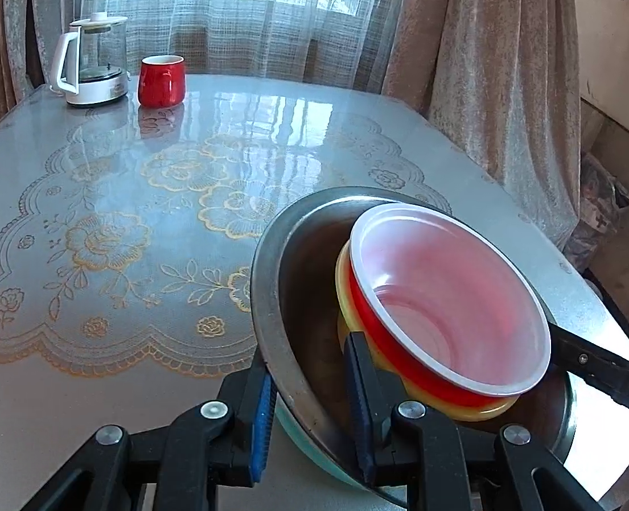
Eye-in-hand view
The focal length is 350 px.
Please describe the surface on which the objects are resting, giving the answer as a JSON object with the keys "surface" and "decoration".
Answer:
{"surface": "table", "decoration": "floral pattern"}
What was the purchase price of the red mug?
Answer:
The purchase price of the red mug cannot be determined from the photo.
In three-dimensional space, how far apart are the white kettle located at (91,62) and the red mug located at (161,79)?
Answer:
About 162mm apart.
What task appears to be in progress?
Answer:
Handling or stacking nested bowls.
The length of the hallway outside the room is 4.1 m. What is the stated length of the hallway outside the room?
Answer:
The stated length of the hallway is 4.1 m.
